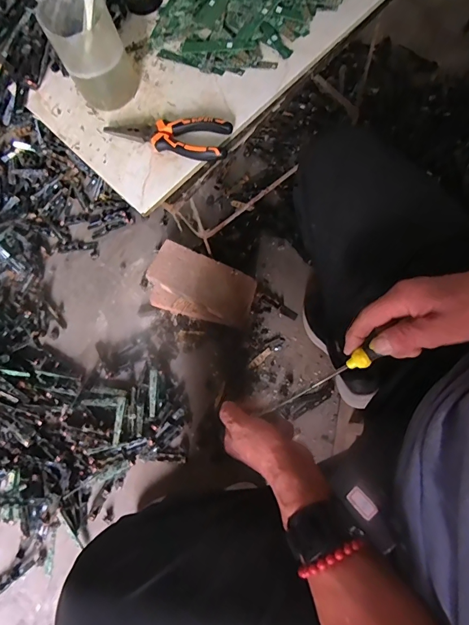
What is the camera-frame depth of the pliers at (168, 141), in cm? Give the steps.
Edges: (105, 127), (228, 135)
Real span across the view: about 15.8 cm
Span in pixels = sqrt((228 - 105)^2 + (135 - 127)^2) = 123 px
Focal length: about 380 px
Depth = focal length * real span / span in pixels = 380 * 15.8 / 123 = 48.8 cm
